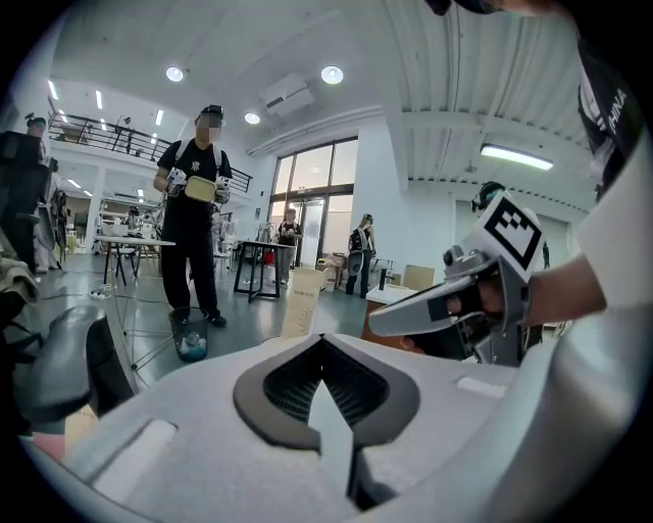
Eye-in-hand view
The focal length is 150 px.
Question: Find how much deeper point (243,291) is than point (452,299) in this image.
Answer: Around 1.89 m

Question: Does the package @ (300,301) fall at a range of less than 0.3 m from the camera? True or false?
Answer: True

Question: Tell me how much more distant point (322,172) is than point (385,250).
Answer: Around 1.30 m

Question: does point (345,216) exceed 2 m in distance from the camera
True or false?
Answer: True

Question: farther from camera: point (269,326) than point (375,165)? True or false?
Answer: False

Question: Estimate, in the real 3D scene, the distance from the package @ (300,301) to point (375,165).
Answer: Around 4.18 m

